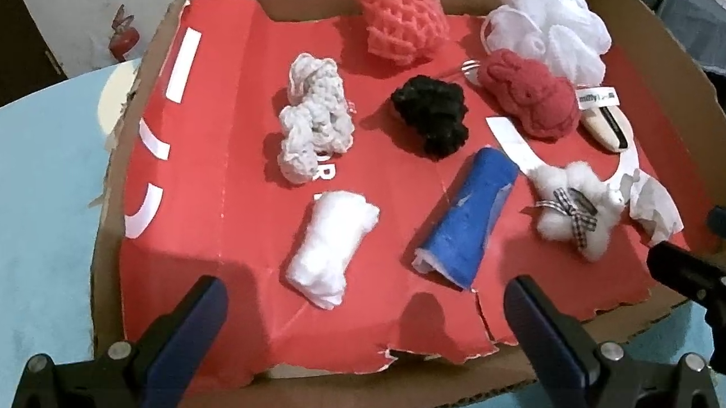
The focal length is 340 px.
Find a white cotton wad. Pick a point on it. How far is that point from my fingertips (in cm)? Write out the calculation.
Where the fingertips would meet: at (364, 271), depth ≈ 13.1 cm
White cotton wad: at (343, 218), depth ≈ 14.5 cm
Forward = object depth - fingertip depth = 14.5 - 13.1 = 1.4 cm
Right of the fingertips ≈ -0.9 cm
Down from the fingertips ≈ -1.9 cm
Straight-line distance = √(forward² + right² + down²) = √(1.4² + (-0.9)² + (-1.9)²) = 2.5 cm
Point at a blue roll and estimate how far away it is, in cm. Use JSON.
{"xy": [452, 251], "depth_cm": 14.2}
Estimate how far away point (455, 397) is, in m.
0.097
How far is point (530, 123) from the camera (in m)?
0.192
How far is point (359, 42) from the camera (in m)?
0.237
